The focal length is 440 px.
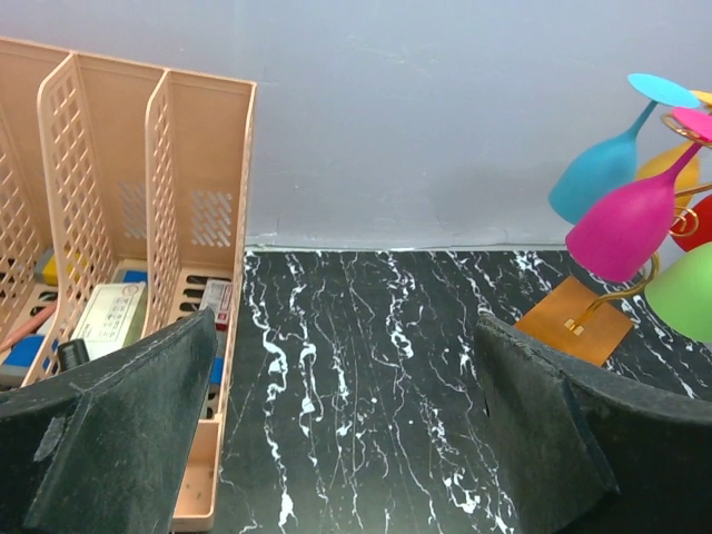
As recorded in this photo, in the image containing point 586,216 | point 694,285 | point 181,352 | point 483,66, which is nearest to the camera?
point 181,352

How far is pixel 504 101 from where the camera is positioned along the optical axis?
0.61 meters

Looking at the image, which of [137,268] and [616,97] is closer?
[137,268]

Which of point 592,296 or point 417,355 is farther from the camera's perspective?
point 592,296

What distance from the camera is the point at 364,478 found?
450mm

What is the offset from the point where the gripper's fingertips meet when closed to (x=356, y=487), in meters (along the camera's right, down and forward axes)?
(0.010, 0.203, 0.293)

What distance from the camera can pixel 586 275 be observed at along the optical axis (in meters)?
0.78

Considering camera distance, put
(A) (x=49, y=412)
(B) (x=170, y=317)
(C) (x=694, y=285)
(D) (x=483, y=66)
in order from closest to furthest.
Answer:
(A) (x=49, y=412) < (C) (x=694, y=285) < (B) (x=170, y=317) < (D) (x=483, y=66)

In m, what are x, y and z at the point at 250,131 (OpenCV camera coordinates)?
(-0.089, -0.126, 0.397)

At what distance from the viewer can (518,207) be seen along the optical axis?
0.77 m

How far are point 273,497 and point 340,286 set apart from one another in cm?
30.0

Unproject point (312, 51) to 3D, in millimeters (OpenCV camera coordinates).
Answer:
(-42, -255, 507)

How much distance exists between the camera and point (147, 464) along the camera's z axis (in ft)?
0.32

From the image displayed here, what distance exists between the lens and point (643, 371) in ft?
2.11

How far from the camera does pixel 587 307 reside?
68.5 centimetres

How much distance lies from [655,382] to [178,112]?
2.385 ft

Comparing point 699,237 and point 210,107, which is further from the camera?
point 699,237

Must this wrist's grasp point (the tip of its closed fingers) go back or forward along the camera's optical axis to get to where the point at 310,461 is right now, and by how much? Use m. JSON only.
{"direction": "forward", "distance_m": 0.302}

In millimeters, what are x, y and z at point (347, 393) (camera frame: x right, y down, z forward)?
(0, 146, 516)

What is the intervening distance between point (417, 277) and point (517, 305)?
0.17m

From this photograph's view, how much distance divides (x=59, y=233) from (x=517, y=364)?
422 millimetres

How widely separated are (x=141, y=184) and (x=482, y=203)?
1.716ft

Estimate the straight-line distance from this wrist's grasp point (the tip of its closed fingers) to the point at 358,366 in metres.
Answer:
0.41

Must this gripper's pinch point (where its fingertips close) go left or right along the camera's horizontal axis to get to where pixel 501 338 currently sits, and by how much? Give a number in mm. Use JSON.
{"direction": "right", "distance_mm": 44}

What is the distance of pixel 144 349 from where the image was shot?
105 millimetres

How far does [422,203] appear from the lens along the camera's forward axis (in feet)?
2.31

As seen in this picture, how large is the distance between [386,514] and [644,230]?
38.5 centimetres
